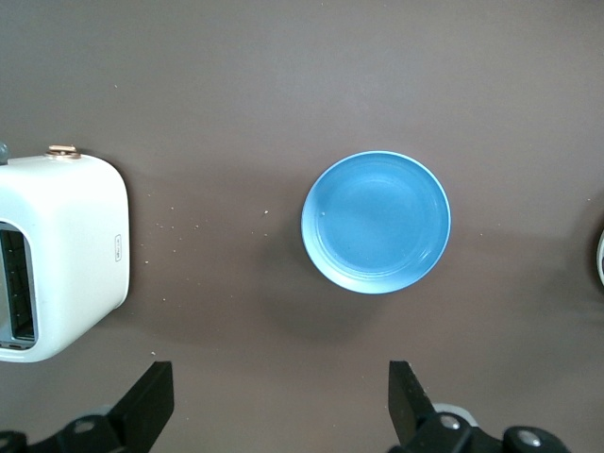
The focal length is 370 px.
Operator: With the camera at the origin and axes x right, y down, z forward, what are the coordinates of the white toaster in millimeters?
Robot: [-258, -34, 387]
